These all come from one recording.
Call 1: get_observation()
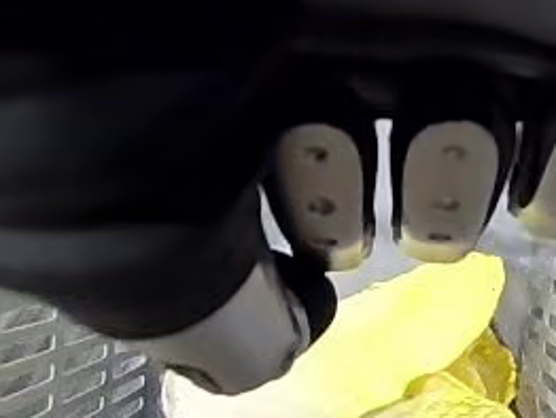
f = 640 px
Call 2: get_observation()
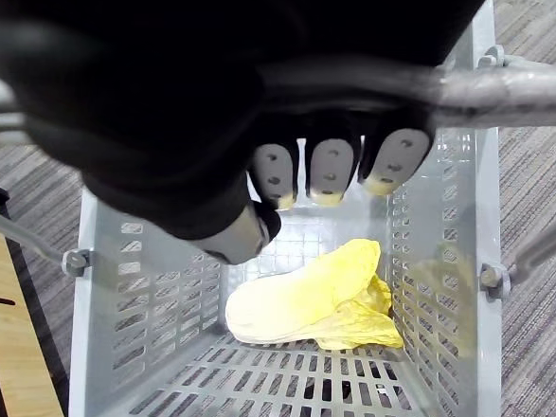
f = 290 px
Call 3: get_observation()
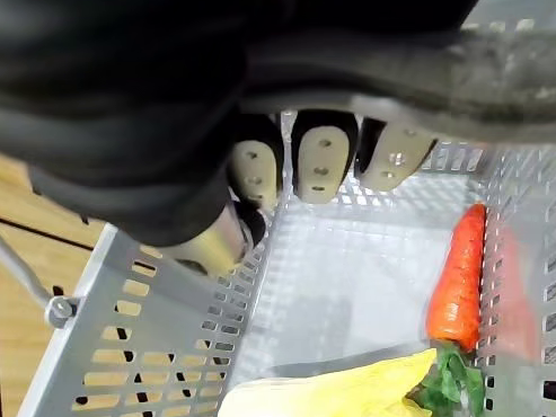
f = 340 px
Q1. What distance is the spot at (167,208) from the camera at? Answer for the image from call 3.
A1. About 7.0 centimetres

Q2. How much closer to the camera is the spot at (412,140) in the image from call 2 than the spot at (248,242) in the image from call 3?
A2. 3.8 centimetres

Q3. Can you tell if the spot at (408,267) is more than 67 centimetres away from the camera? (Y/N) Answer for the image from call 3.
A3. N

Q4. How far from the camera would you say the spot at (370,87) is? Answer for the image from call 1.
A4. About 8.1 centimetres

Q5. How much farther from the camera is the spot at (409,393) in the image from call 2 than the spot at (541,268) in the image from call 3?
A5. 8.3 centimetres

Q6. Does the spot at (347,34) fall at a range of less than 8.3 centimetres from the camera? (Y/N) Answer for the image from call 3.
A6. Y

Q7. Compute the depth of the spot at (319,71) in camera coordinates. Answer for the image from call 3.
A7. About 6.6 centimetres

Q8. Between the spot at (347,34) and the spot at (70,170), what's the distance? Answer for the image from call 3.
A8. About 5.5 centimetres

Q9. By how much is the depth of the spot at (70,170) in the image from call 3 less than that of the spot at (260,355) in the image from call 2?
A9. 24.1 centimetres

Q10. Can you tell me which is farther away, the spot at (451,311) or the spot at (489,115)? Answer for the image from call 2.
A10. The spot at (451,311)

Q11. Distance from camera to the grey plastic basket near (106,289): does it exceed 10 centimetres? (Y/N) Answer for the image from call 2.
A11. Y

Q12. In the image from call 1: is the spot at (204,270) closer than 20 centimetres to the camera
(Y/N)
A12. Y

